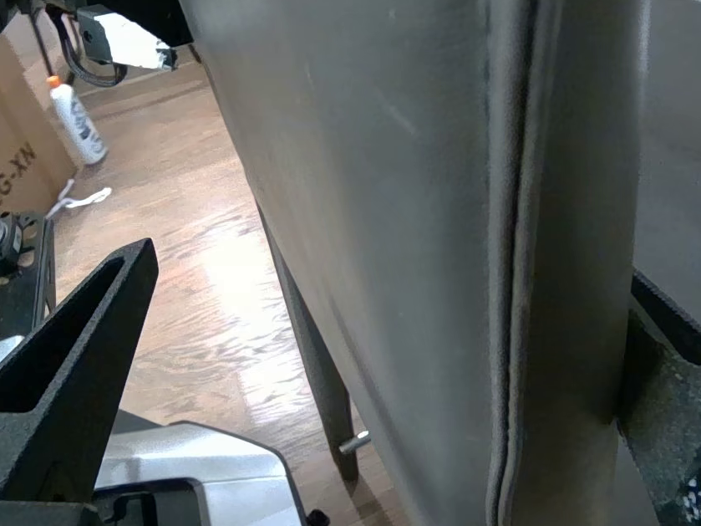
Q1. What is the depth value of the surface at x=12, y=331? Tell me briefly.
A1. 46.9cm, roughly.

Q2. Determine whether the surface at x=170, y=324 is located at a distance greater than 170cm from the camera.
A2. no

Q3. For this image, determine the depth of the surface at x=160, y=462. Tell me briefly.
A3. Approximately 61.0cm.

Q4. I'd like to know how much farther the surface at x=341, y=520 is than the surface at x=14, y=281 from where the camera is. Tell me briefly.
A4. Roughly 21.9cm.

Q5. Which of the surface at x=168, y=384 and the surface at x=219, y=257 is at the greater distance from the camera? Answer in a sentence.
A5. The surface at x=219, y=257 is the farther one.

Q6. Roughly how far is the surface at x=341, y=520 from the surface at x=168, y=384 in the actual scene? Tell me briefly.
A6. Straight line: 41.7cm.

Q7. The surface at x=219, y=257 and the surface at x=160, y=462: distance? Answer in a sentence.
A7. It's about 63.2cm.

